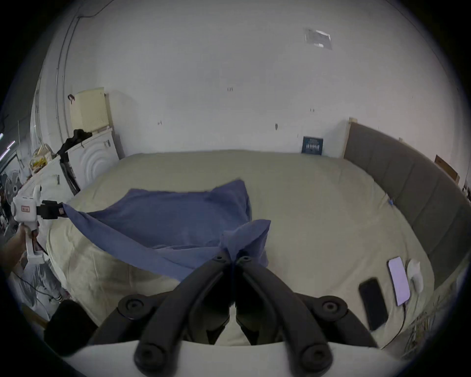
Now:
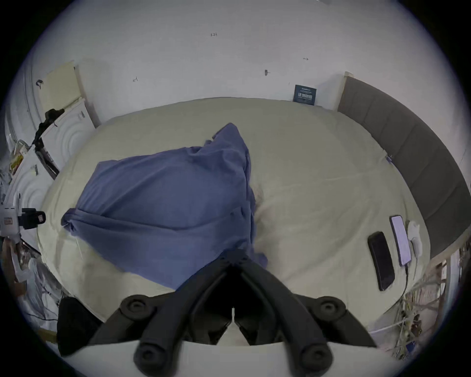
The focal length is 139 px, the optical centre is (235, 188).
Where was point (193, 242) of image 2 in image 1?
hidden
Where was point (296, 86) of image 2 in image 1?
[304, 138]
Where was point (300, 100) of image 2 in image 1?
[308, 151]
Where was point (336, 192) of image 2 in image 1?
[330, 244]
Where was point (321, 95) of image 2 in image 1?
[328, 144]
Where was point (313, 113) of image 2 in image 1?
[319, 164]
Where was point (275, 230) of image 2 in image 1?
hidden
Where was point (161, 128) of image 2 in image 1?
[180, 176]
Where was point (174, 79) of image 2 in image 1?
[194, 128]
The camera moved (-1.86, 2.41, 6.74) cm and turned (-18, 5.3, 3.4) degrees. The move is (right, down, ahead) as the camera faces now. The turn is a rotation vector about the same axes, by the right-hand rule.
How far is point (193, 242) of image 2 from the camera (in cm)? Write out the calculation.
Same point in image 1: hidden, so can't triangulate
Estimated depth: about 21.9 cm
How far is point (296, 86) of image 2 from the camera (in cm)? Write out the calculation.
Same point in image 1: (304, 138)
Lens distortion: too large to triangulate
Estimated depth: about 75.9 cm
